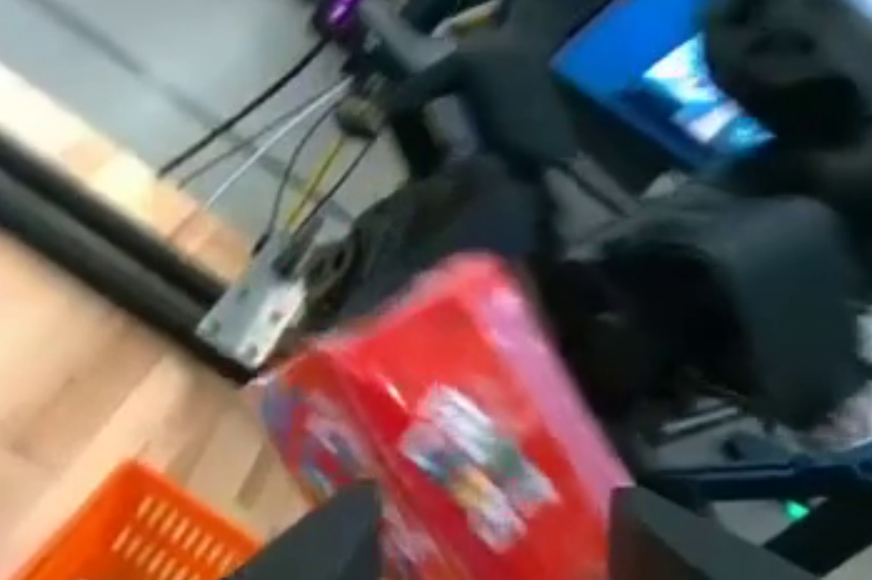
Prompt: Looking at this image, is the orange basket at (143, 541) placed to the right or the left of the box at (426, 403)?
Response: left

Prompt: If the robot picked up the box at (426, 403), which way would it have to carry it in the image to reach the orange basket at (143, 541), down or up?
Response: down

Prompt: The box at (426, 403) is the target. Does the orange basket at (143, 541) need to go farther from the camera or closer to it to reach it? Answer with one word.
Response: closer

